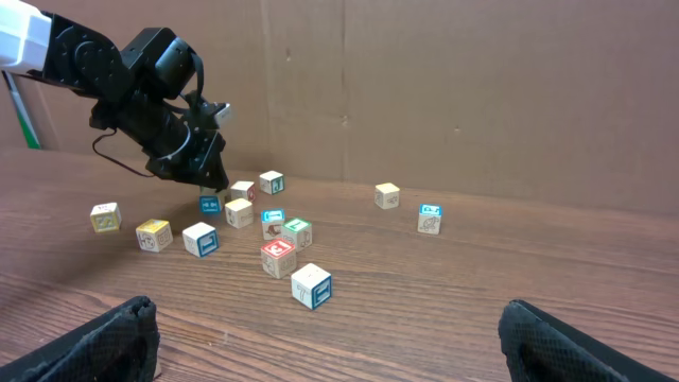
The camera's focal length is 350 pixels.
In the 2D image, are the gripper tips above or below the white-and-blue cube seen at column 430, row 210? In the 2D image, the gripper tips are below the white-and-blue cube seen at column 430, row 210.
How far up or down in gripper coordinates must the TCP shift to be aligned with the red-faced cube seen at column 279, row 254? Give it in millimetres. Shift 158 mm down.
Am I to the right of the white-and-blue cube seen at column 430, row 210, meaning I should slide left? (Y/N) N
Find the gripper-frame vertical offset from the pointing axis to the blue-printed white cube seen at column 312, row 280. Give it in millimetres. Shift 159 mm down.
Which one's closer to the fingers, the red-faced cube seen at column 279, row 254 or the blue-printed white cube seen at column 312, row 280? The blue-printed white cube — that one's closer.
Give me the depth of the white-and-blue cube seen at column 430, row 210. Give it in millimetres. The depth is 478 mm.
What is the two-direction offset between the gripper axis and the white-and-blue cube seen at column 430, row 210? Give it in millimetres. You'd move 127 mm right and 154 mm down.
